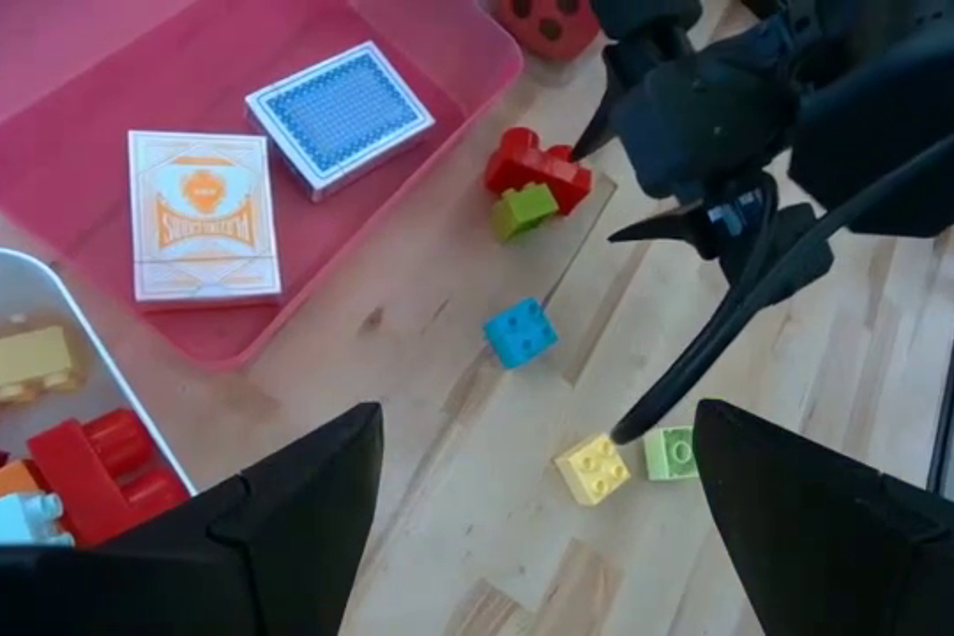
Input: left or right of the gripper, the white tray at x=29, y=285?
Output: I'm going with left.
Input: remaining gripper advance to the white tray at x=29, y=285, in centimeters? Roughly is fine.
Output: 12 cm in the pointing direction.
